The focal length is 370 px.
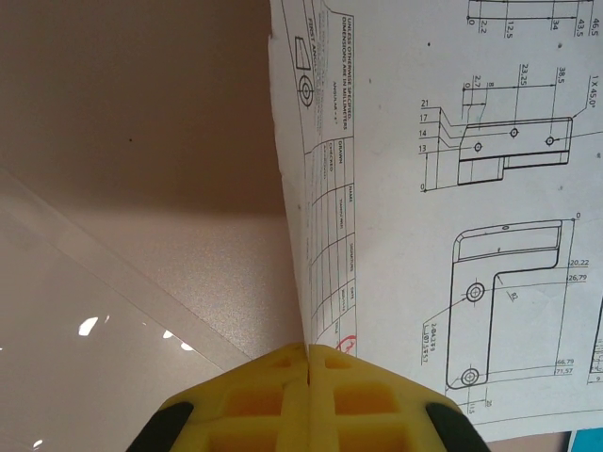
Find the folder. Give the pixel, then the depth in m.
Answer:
(94, 377), 0.133 m

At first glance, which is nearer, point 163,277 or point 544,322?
point 163,277

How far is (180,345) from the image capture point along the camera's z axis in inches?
5.37

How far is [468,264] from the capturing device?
14.1cm

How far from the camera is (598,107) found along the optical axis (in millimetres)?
129

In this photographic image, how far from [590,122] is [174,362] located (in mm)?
173

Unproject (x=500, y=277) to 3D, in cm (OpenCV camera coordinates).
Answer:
(7.8, 1.9, 14.4)

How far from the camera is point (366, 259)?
0.440 feet

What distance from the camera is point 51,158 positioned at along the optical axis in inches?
4.32

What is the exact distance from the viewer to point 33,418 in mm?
133

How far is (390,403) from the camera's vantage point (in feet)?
0.221

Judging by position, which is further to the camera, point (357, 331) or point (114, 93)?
point (357, 331)

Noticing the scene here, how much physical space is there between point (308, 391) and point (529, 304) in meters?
0.122

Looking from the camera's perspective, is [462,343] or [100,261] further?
[462,343]

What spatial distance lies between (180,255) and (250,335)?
1.61 inches

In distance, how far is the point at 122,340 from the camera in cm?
13.1

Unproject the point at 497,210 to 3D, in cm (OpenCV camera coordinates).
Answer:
(7.3, -0.7, 13.6)
